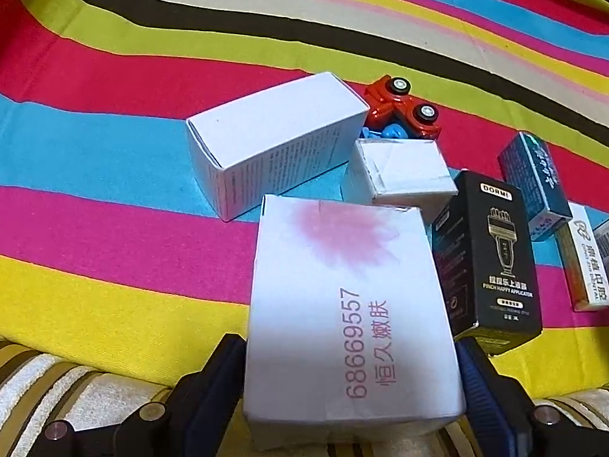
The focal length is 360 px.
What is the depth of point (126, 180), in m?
0.17
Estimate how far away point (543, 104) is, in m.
0.33
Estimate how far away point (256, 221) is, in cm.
17.6
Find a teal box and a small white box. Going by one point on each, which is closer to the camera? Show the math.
Teal box: at (525, 161), depth ~ 21.5 cm
Small white box: at (349, 340), depth ~ 10.4 cm
Depths: 10.4 < 21.5
Answer: small white box
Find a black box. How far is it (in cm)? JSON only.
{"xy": [483, 252], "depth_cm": 15.3}
